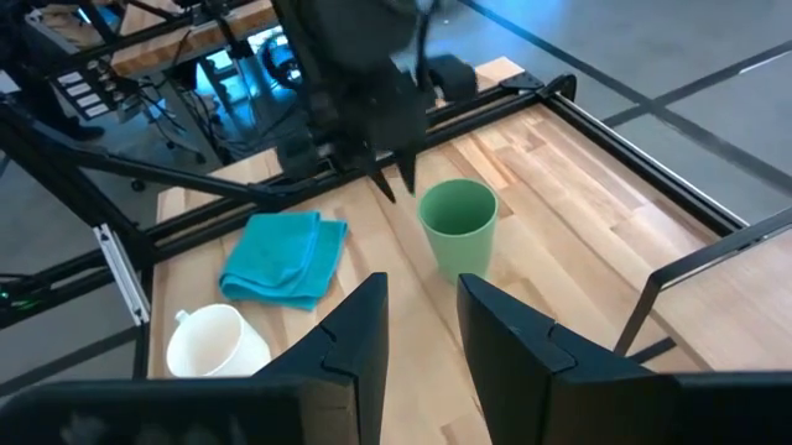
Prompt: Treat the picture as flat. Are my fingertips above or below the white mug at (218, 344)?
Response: Above.

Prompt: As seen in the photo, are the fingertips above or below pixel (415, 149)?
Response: Below.

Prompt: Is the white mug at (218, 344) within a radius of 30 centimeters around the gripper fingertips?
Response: No.

